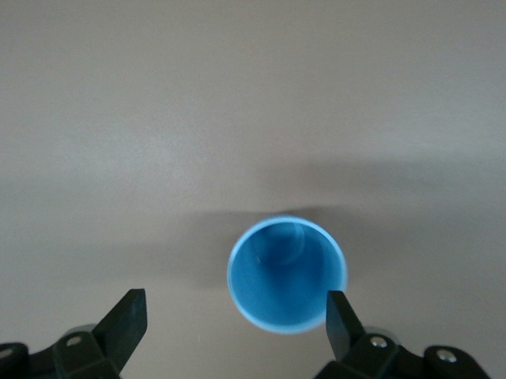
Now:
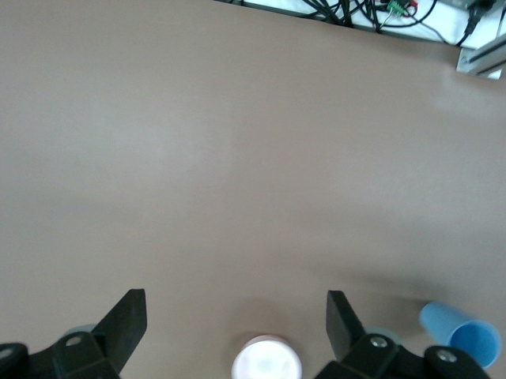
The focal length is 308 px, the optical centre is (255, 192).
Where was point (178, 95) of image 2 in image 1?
[193, 61]
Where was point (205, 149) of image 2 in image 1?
[266, 149]
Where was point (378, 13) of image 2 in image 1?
out of view
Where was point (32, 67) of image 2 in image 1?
out of view
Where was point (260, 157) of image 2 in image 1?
[370, 141]
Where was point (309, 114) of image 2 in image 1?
[447, 40]
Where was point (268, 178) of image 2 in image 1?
[391, 176]
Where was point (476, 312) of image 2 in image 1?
out of view
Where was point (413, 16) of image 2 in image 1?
out of view
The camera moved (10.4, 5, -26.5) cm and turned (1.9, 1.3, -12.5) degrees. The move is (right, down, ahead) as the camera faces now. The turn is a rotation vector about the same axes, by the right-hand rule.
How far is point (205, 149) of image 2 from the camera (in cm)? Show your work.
In image 1: (266, 149)
Lens distortion: small
With the camera's turn undone = (266, 149) rotated by (-1.9, -1.3, 12.5) degrees = (267, 162)
Parallax in x = 267 - 205 = 62 px
Pixels from centre = 267 - 255 = 12 px
Depth = (focal length · move right - pixels from centre · move ahead) / parallax = (308 · 10.4 - 12 · (-26.5)) / 62 = (3203.2 - (-318)) / 62 = 3521.2 / 62 = 56.8 cm
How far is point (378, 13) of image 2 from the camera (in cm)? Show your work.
In image 1: out of view, so can't triangulate
Estimated depth ≈ 55.1 cm
